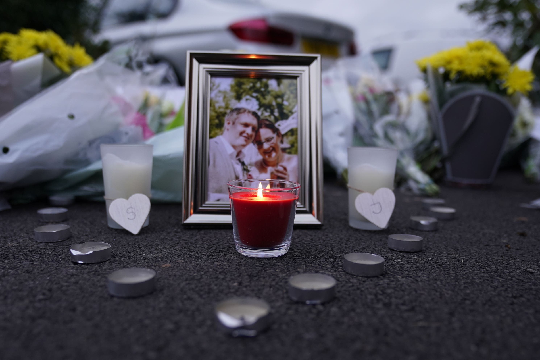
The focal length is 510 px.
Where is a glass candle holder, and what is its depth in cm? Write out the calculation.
Location: (125, 174)
Edges: (115, 228), (131, 145)
Apparent span = √((131 − 115)² + (228 − 145)²) = 85 px
Actual span ≈ 9.6 cm
Depth = focal length × actual span ÷ apparent span = 510 × 9.6 ÷ 85 = 57.6 cm
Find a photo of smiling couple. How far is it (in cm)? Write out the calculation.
Location: (251, 133)
Edges: (228, 201), (267, 79)
Apparent span = √((267 − 228)² + (201 − 79)²) = 128 px
Actual span ≈ 15.1 cm
Depth = focal length × actual span ÷ apparent span = 510 × 15.1 ÷ 128 = 60.2 cm
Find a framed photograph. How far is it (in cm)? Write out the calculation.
Location: (251, 130)
Edges: (225, 223), (271, 54)
Apparent span = √((271 − 225)² + (223 − 54)²) = 175 px
Actual span ≈ 20.6 cm
Depth = focal length × actual span ÷ apparent span = 510 × 20.6 ÷ 175 = 60.0 cm
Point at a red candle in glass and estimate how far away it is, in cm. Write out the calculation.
Location: (263, 219)
Edges: (254, 256), (272, 180)
Apparent span = √((272 − 254)² + (256 − 180)²) = 78 px
Actual span ≈ 7.3 cm
Depth = focal length × actual span ÷ apparent span = 510 × 7.3 ÷ 78 = 47.7 cm
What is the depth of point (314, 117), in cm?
60.0
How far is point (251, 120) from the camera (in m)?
0.596
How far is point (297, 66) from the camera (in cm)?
61.0
